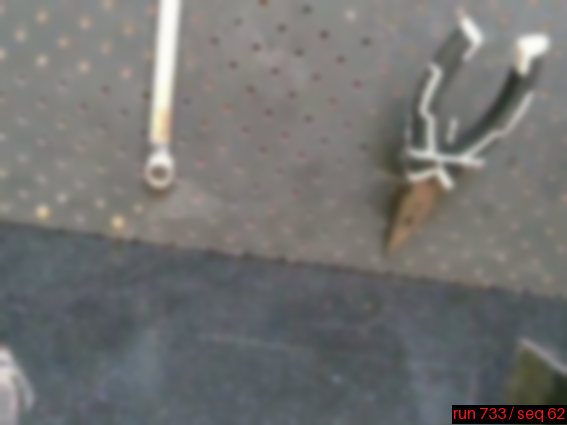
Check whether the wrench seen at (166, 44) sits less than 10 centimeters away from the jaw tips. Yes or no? No
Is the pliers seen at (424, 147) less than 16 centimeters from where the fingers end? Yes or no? No
